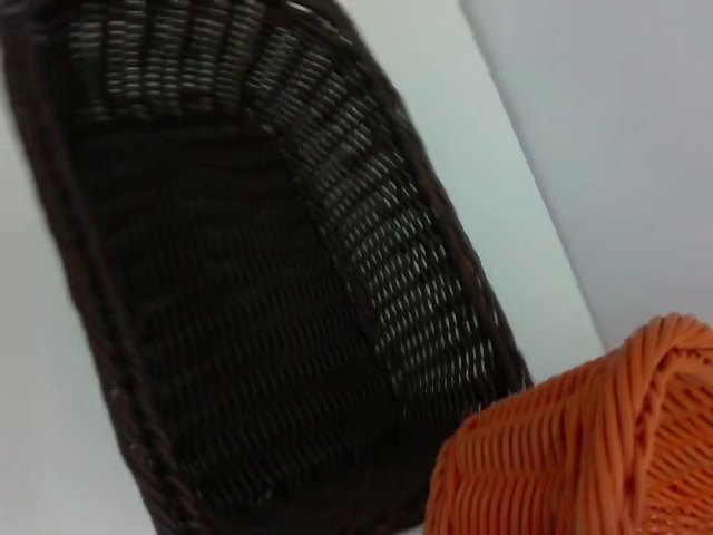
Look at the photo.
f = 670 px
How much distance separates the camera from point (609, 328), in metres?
about 0.543 metres
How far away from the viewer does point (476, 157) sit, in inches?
about 21.5 inches
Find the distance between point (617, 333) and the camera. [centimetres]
about 54.3 centimetres
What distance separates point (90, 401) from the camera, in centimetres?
about 32.7 centimetres
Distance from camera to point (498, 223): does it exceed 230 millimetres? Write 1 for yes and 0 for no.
1
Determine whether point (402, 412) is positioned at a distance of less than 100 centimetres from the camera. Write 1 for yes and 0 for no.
1
